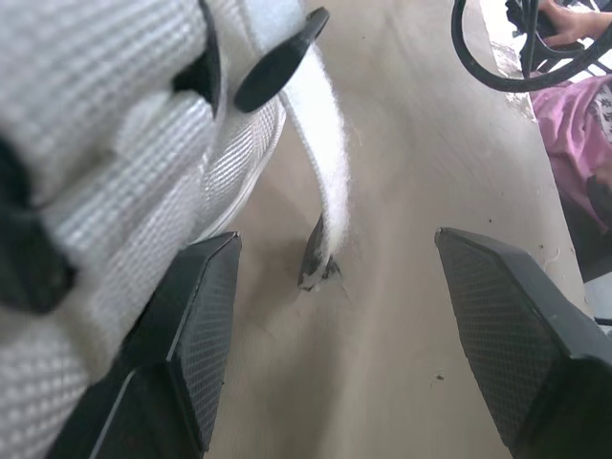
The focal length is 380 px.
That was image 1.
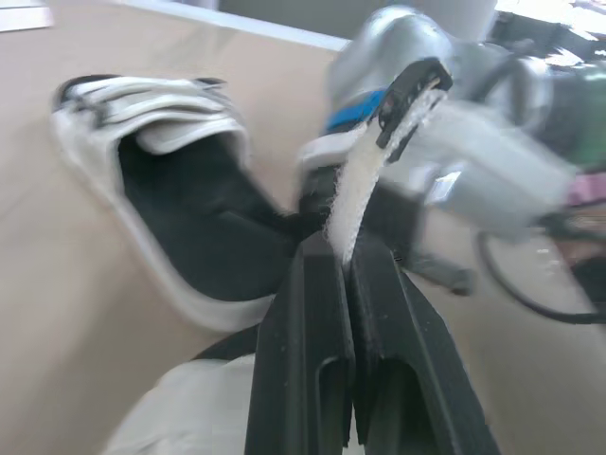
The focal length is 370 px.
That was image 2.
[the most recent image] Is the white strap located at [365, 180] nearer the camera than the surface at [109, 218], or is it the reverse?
white strap located at [365, 180]

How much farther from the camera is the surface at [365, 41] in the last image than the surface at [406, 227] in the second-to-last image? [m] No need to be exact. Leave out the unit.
0.05

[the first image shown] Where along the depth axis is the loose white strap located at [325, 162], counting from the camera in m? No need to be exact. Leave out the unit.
0.09

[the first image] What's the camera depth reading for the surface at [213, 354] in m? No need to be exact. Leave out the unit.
0.07

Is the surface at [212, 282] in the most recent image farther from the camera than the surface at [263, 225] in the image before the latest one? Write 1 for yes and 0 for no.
1

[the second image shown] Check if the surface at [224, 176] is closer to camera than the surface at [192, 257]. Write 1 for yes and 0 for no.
0

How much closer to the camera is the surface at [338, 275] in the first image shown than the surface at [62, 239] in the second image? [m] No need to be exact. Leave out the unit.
0.11

